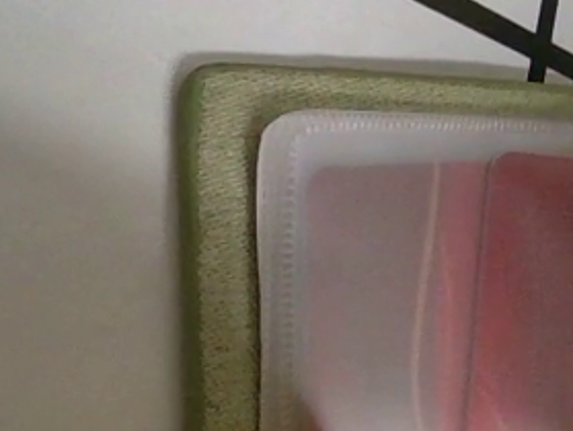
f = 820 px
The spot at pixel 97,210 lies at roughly 8.4cm from the camera.
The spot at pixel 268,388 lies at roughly 9.4cm from the camera.
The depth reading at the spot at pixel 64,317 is 8.2cm.
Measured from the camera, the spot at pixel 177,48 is 8.7cm away.
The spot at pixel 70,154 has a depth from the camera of 8.2cm.
